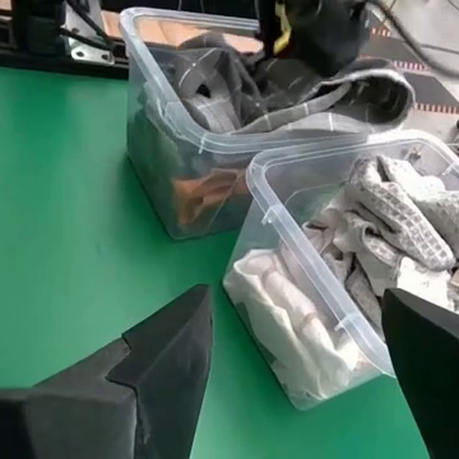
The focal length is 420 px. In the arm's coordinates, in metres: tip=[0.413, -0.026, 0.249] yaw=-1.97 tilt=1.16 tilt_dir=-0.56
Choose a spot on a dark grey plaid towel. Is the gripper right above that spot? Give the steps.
Dark grey plaid towel: pixel (245, 97)
Going straight down, the gripper lands: below the image
Gap right in the image ≈ 0.001 m
Gap up in the image ≈ 0.236 m
Image right, in the arm's axes = (cos(yaw), sin(yaw)) = (cos(-1.97), sin(-1.97)) = (-0.389, -0.921)
Image up, in the arm's axes = (-sin(yaw), cos(yaw)) = (0.921, -0.389)
Move = gap right × image right + gap up × image up = 0.001 × (-0.389, -0.921) + 0.236 × (0.921, -0.389) = (0.217, -0.093) m
Target = tip + move = (0.413, -0.026) + (0.217, -0.093) = (0.630, -0.119) m
Distance to move = √(0.217² + (-0.093)²) = 0.236 m
Lined up (within 0.02 m)? 0.236 ≥ 0.02, so no
